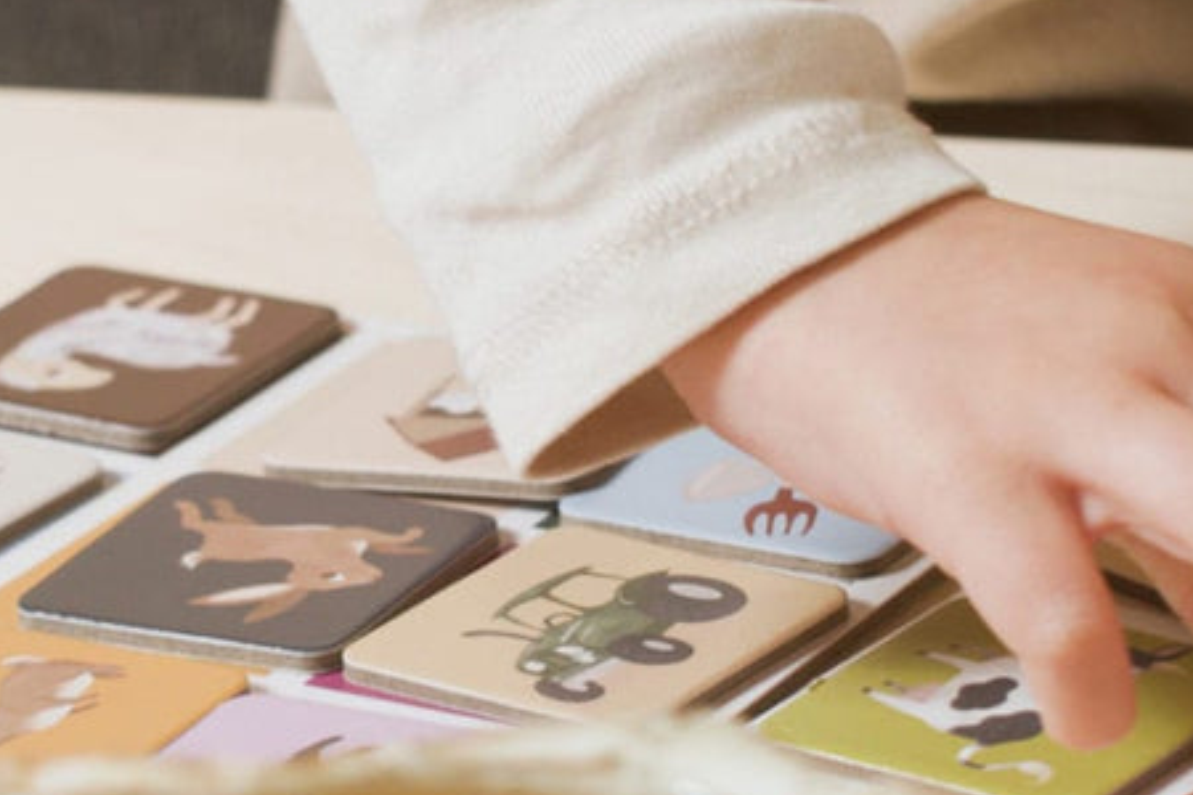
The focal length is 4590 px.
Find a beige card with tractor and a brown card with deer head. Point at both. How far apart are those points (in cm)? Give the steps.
Beige card with tractor: at (592, 629), depth: about 64.3 cm
Brown card with deer head: at (258, 571), depth: about 66.9 cm
Gap in the image plane: about 4.9 cm
Depth gap = 66.9 - 64.3 = 2.6 cm
Distance = sqrt(gap in the image plane^2 + depth gap^2) = sqrt(4.9^2 + 2.6^2) = 5.5 cm
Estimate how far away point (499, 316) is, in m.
0.68
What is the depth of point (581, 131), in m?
0.66
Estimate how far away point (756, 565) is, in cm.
66.0
